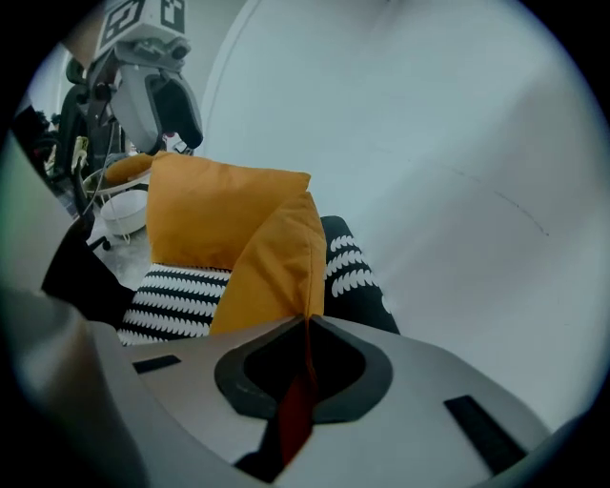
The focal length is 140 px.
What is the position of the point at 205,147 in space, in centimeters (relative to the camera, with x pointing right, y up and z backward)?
(-85.8, 82.3, -93.0)

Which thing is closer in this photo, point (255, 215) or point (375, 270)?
point (375, 270)

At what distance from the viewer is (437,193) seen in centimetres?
22.0

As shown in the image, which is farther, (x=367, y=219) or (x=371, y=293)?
(x=367, y=219)

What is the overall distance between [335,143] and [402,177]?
0.522m

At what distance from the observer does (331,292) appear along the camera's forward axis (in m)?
0.349

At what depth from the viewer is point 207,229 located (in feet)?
1.203

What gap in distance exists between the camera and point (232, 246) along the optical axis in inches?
16.19

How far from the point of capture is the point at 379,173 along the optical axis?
390 mm

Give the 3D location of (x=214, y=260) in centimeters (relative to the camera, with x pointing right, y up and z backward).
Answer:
(-30.1, -5.3, -42.3)

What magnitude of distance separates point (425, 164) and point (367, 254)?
10.59 inches

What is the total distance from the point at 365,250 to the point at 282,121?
1.073 metres

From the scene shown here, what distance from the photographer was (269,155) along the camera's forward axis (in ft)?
3.253

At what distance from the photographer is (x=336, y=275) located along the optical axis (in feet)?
1.188

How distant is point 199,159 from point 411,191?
0.580 metres

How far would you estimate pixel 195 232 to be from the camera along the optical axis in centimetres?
36.0

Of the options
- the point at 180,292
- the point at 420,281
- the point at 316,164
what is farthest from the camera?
the point at 316,164

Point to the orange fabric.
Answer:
(273, 261)
